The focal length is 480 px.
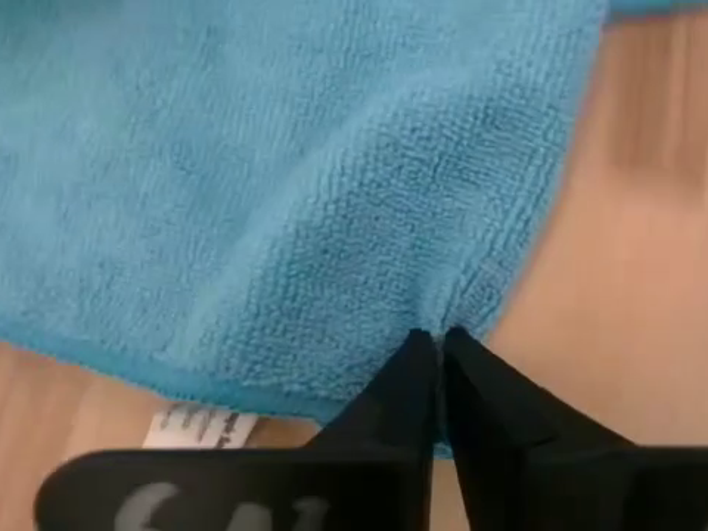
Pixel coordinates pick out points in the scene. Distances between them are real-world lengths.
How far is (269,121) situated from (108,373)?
0.214 feet

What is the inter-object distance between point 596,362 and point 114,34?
131mm

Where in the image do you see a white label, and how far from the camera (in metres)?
(195, 428), 0.100 metres

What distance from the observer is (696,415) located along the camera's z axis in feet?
0.271

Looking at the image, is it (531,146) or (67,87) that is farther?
(67,87)

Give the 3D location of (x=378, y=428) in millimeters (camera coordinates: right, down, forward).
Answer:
(3, 21, 63)

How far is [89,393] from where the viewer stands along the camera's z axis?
0.342ft

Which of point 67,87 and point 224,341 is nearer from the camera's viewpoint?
point 224,341

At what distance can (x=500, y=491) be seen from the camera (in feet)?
0.210

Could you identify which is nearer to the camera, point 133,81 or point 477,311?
point 477,311

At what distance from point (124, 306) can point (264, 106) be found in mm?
54

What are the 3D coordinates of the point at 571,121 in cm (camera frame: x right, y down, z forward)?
(4.5, -3.0, 9.5)

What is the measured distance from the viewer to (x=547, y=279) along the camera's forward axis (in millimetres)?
93

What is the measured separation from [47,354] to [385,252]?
7.6 cm

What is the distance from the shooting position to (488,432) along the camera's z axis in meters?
0.068

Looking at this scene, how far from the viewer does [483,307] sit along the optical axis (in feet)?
0.316

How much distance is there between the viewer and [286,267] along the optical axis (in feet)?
0.326

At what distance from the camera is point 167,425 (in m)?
0.101
